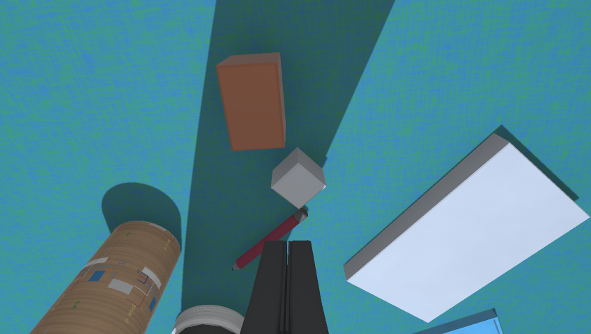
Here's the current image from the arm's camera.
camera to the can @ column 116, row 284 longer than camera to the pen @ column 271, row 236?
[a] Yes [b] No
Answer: [b]
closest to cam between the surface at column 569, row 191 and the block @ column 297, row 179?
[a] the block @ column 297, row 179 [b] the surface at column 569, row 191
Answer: [a]
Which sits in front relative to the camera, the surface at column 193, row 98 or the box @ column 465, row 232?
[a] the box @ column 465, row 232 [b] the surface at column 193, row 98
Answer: [b]
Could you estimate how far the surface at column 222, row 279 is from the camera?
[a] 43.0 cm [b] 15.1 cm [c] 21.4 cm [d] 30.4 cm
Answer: [d]
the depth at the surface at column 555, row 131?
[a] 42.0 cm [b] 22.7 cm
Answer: [b]
